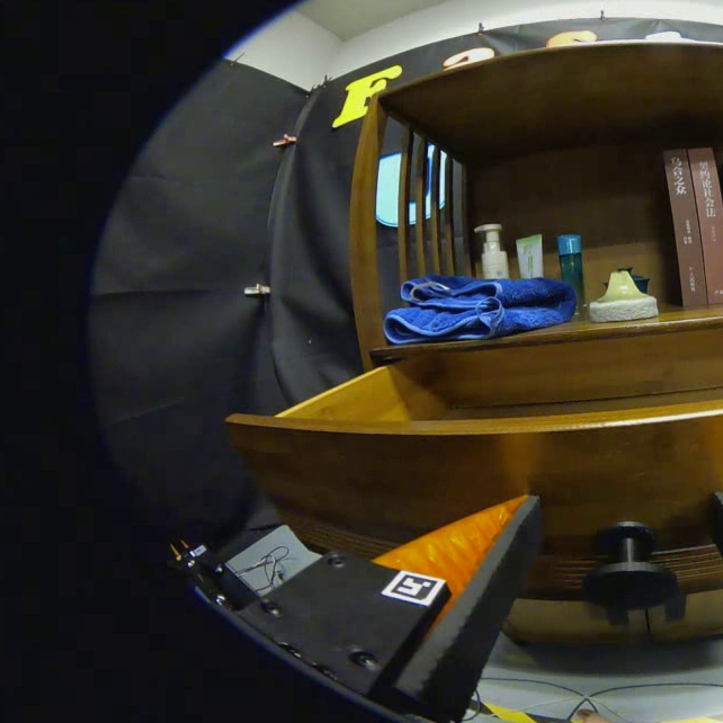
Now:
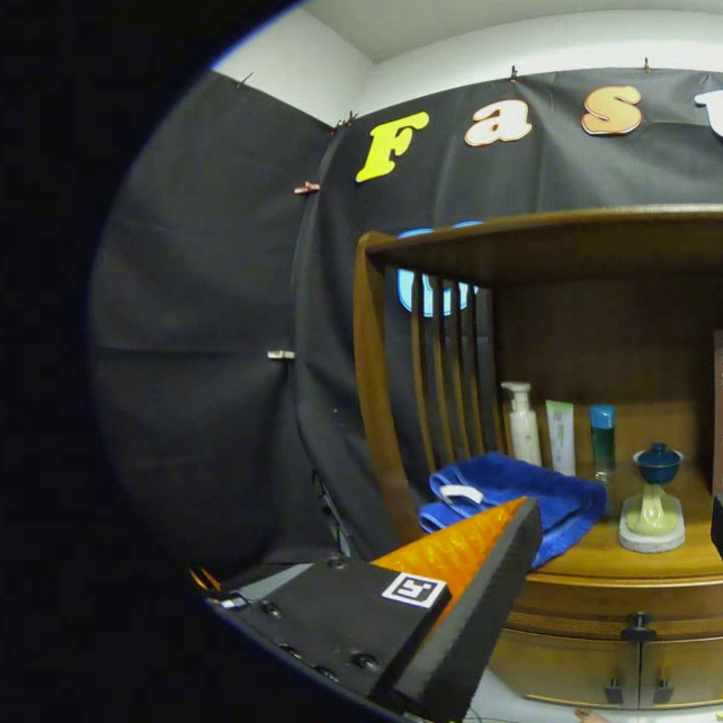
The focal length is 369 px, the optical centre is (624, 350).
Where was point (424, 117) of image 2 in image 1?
[397, 69]
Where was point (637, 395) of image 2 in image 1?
[602, 239]
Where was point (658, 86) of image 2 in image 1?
[613, 29]
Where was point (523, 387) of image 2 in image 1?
[493, 227]
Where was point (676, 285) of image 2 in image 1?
[630, 149]
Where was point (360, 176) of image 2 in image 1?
[337, 122]
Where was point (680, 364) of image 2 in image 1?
[640, 212]
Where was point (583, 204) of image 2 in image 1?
hidden
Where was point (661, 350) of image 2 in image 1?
[621, 201]
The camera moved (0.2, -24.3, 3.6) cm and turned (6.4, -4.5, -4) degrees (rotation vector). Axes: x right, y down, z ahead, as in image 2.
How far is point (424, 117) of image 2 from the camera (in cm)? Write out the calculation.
Match in image 1: (397, 69)
Lens distortion: too large to triangulate
Estimated depth ~ 93.3 cm
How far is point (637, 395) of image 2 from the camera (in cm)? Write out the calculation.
Match in image 1: (602, 239)
Lens distortion: too large to triangulate
Estimated depth ~ 63.8 cm
